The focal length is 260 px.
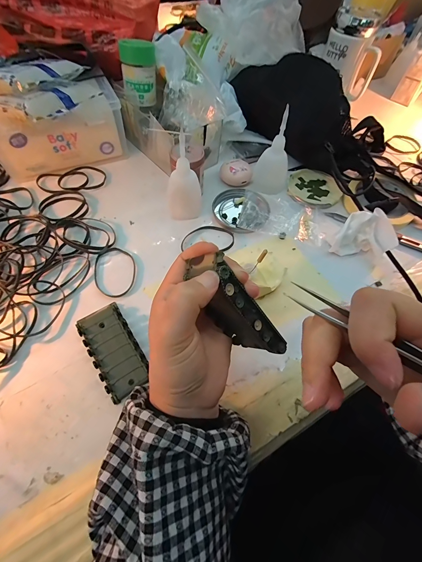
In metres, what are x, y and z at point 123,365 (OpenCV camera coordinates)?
(-0.082, 0.079, 0.248)

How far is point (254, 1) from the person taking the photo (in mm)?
347

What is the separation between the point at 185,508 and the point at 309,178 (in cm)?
43.6

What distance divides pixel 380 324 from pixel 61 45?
0.516m

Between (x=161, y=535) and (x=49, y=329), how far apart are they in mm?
211

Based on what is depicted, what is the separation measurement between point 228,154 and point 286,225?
183 millimetres

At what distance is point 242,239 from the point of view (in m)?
0.349

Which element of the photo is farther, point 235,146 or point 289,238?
point 235,146

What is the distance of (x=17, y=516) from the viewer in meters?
0.197

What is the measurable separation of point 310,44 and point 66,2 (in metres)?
0.431

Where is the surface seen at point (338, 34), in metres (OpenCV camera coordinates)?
(0.219, -0.424, 0.454)

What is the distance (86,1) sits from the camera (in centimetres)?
36.0

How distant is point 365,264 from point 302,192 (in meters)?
0.144

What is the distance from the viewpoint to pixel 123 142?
0.412 metres

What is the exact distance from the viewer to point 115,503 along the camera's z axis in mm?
159

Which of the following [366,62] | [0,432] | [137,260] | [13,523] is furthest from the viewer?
[366,62]

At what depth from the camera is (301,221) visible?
36.2 centimetres

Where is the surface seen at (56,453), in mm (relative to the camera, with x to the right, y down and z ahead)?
(-128, 143, 220)

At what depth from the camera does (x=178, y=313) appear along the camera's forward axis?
0.152 metres

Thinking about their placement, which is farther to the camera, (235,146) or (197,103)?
(235,146)

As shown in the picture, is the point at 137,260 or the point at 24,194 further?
the point at 24,194

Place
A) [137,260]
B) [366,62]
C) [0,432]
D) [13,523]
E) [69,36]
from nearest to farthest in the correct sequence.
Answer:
[13,523] < [0,432] < [137,260] < [69,36] < [366,62]

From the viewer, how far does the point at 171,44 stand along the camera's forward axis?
1.207 ft
